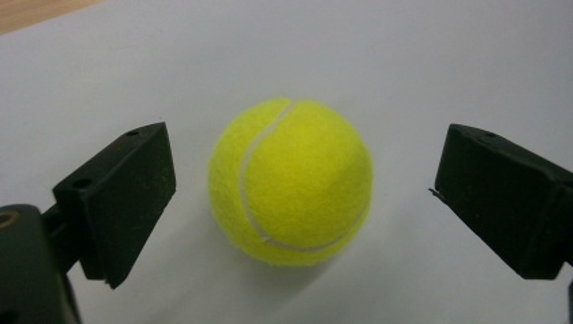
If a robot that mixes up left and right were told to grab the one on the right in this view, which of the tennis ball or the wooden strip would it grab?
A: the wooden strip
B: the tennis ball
A: the wooden strip
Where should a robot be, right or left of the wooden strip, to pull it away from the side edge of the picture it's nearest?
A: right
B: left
A: right
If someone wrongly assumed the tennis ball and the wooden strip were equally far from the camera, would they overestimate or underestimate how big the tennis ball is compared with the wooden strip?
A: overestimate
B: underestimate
A: overestimate
